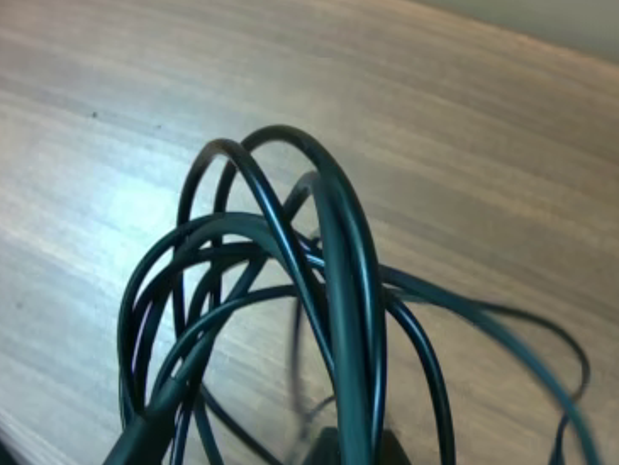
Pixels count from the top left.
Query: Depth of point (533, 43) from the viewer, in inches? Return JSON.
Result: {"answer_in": 19.9}
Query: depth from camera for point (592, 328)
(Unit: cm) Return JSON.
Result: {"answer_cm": 39.5}
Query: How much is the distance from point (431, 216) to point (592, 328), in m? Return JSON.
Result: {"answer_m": 0.152}
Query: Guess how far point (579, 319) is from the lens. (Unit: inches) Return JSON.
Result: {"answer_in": 15.7}
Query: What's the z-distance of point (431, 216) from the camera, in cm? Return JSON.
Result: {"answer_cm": 45.4}
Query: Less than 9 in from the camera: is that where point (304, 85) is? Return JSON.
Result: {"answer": false}
